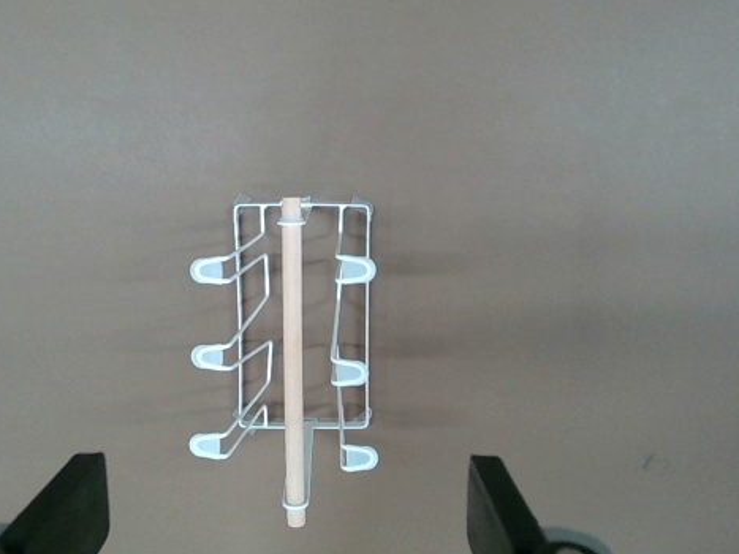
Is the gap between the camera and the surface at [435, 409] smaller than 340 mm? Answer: No
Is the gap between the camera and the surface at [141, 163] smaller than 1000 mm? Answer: Yes
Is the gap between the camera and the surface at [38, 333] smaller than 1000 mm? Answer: Yes
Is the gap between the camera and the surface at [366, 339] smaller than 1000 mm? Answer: Yes
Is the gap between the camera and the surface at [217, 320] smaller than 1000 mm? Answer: Yes
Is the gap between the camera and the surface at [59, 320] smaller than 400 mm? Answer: No
